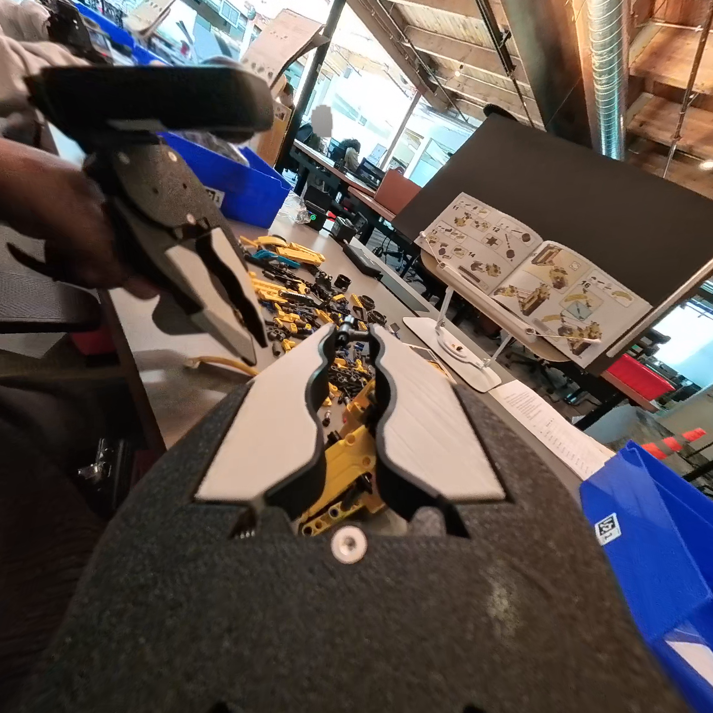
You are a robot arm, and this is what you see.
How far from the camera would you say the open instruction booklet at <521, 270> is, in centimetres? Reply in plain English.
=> In this image, the depth of the open instruction booklet at <521, 270> is roughly 49.8cm.
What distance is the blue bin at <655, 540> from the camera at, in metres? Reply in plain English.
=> The blue bin at <655, 540> appears at a camera distance of 0.282m.
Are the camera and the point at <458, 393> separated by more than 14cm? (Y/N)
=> N.
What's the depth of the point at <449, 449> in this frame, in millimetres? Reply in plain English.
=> Along the camera's viewing axis, the point at <449, 449> is 74mm out.
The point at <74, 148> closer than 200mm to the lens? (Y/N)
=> N.
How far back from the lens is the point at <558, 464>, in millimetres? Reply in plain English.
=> The point at <558, 464> appears at a camera distance of 493mm.
